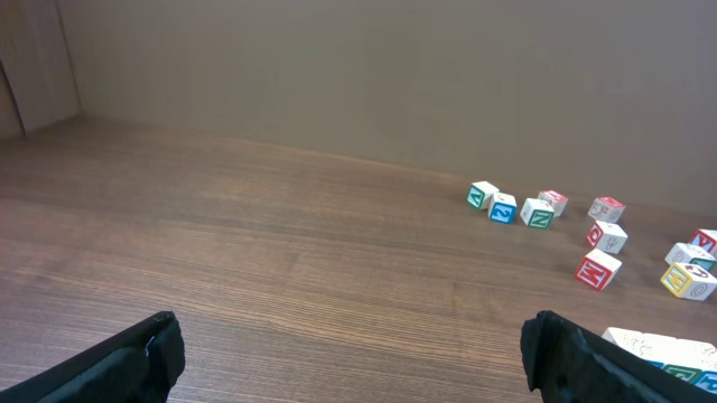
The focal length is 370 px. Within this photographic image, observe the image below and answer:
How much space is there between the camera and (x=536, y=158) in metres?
0.59

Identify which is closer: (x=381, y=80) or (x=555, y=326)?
(x=555, y=326)

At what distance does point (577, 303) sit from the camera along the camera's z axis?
1.242ft

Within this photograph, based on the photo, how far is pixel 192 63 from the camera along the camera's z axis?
56.9cm

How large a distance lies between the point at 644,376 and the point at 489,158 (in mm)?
574

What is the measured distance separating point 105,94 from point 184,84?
147 millimetres

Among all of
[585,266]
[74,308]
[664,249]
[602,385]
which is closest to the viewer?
[602,385]

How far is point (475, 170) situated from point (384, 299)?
1.155ft

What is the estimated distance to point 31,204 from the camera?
39.3cm

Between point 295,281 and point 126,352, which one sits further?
point 295,281

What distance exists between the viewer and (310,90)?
57.2 centimetres

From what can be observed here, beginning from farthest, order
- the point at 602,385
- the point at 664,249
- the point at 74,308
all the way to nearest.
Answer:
the point at 664,249 → the point at 74,308 → the point at 602,385

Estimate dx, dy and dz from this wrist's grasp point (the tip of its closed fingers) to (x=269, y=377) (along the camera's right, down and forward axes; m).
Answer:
(-0.063, 0.092, 0.165)

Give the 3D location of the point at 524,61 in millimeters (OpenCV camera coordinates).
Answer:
(239, -205, 522)

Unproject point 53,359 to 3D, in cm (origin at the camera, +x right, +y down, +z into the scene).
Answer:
(-21.1, 10.9, 24.8)

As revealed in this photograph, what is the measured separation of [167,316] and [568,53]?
596 mm

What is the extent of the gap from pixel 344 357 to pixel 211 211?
247 mm

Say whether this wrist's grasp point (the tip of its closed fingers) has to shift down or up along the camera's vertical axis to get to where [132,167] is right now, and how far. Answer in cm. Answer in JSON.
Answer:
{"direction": "up", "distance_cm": 8.2}

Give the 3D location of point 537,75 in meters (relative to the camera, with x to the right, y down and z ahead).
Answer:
(0.262, -0.187, 0.531)

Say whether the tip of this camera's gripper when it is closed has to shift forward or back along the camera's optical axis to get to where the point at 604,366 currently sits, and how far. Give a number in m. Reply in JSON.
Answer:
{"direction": "back", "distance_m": 0.026}

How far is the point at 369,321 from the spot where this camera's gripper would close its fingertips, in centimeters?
23.5

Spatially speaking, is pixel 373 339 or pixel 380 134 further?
pixel 380 134

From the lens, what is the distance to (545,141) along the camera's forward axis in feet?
1.90

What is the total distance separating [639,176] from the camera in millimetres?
595

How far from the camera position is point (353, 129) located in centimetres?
59.7

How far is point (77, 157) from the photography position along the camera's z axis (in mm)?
498

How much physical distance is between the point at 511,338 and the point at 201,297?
277mm
